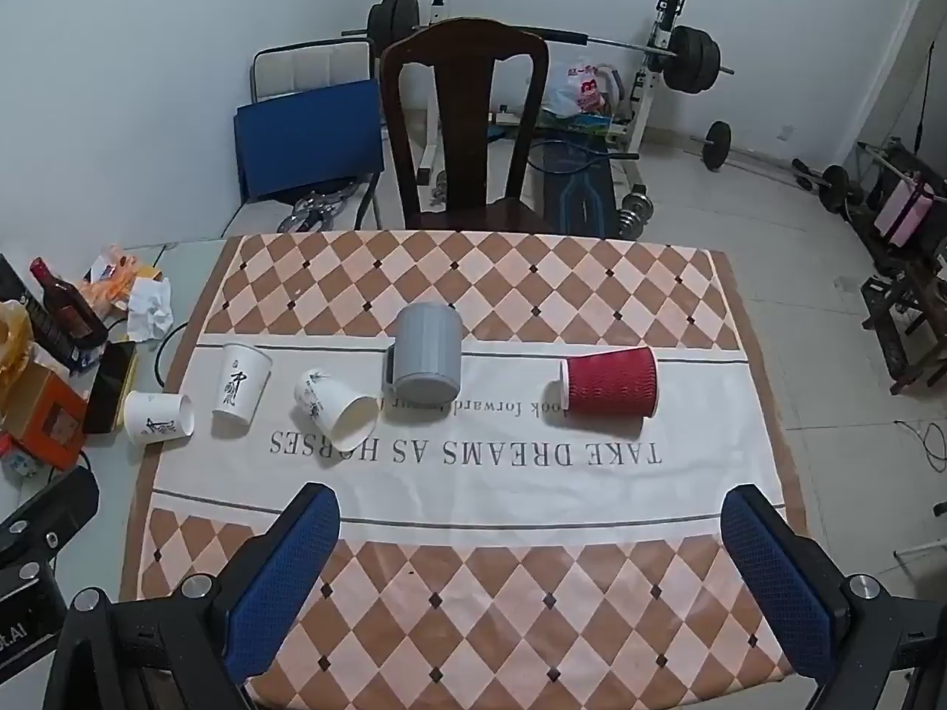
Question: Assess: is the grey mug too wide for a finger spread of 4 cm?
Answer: yep

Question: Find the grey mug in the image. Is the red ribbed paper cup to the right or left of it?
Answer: right

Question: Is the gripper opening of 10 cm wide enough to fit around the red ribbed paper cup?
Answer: yep

